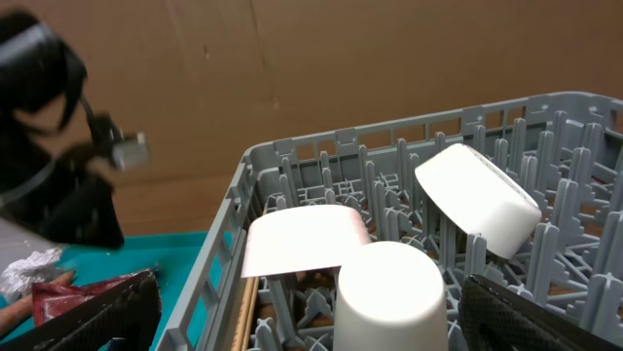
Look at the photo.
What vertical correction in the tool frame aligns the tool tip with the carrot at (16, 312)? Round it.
Move 9 inches down.
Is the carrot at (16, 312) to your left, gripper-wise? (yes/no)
Yes.
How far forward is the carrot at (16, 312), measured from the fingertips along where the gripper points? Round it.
Close to 7 inches.
